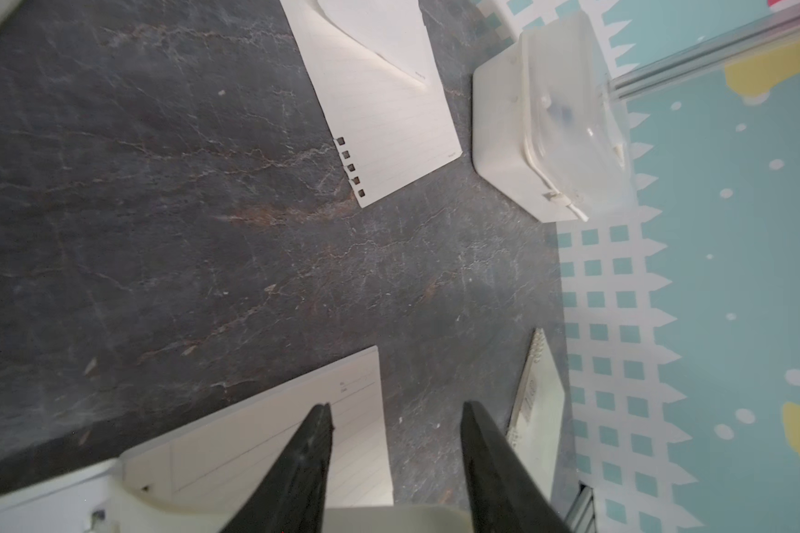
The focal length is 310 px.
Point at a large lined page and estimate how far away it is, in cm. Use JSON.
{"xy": [201, 467], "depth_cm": 14.5}
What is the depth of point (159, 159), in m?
0.146
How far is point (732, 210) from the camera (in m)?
0.500
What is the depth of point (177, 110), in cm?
15.3
